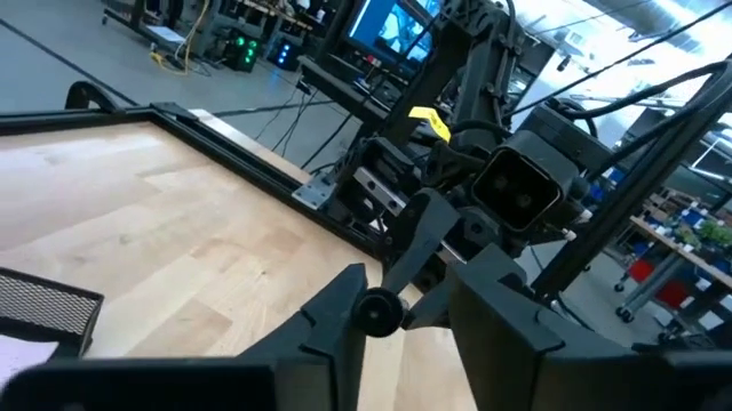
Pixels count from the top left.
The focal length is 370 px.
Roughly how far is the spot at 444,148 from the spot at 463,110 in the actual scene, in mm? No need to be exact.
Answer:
66 mm.
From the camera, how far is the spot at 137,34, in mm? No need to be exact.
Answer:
3777 mm.
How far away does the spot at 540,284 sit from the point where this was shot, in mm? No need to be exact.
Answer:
606 mm.
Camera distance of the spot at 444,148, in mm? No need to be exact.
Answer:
339 mm.
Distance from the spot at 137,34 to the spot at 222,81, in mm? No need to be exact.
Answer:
920 mm.
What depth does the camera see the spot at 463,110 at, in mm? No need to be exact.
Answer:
377 mm.
